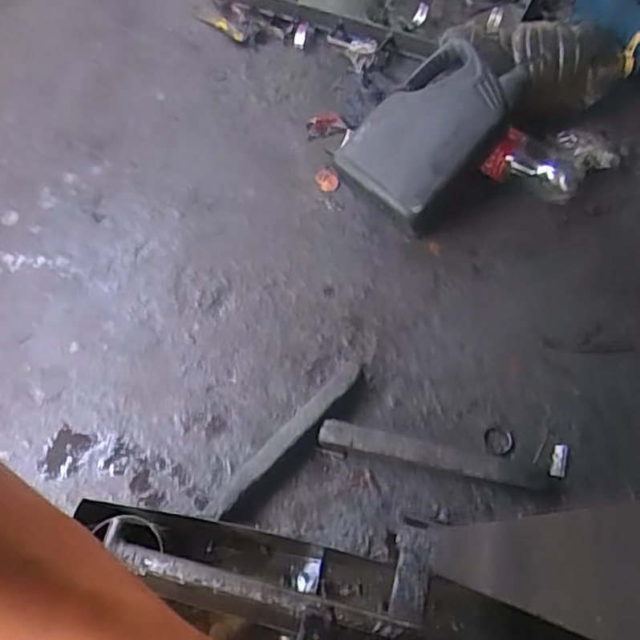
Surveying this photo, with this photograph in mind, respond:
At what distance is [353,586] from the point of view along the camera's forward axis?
843mm

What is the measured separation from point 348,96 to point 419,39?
0.24m

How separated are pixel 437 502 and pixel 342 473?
0.14 metres

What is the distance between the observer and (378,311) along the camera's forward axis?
1074 mm

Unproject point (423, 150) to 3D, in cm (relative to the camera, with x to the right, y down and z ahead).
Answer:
(18.0, -29.7, 110.2)

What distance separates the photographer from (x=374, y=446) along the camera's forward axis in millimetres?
935

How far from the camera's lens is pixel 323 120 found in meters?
1.26

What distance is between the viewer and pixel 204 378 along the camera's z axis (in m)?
1.02

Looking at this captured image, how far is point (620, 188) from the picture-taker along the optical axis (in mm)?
1204

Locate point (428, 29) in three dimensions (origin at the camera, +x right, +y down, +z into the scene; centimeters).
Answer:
(24.1, -64.4, 139.3)

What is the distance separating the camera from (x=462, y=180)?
3.744ft

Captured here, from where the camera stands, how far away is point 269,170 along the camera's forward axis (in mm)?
1250

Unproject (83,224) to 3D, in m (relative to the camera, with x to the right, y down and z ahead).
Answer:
(-0.455, -0.185, 1.211)

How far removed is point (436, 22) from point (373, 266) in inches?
24.96

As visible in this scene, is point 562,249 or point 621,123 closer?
point 562,249

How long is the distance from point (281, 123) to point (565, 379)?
74.2 centimetres

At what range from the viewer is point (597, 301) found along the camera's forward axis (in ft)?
3.42

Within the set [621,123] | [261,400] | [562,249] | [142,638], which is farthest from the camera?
[621,123]

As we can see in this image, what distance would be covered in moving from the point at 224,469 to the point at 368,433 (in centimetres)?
22.9

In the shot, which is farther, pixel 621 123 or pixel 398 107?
pixel 621 123

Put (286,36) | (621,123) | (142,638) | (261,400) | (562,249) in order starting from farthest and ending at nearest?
(286,36)
(621,123)
(562,249)
(261,400)
(142,638)

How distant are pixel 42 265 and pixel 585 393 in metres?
0.97

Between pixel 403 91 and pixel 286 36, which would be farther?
pixel 286 36
